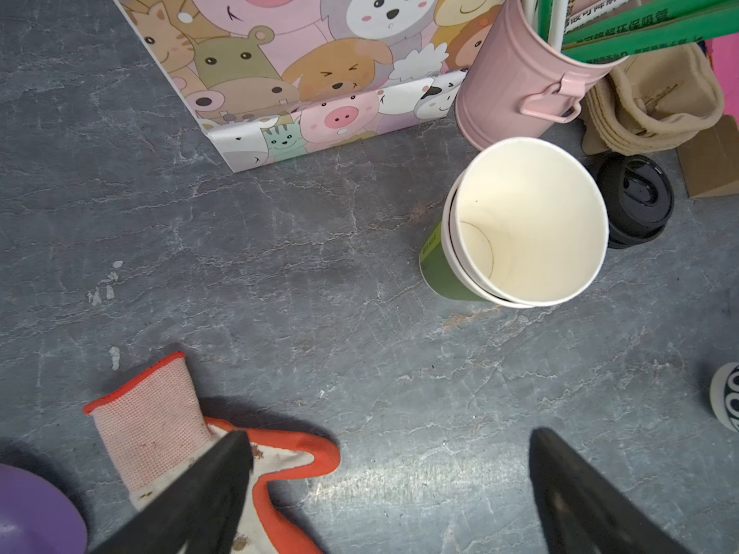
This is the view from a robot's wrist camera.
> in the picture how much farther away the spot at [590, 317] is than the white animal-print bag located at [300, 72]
around 109 mm
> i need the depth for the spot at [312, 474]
around 237 mm
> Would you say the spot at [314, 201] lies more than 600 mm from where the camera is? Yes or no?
no
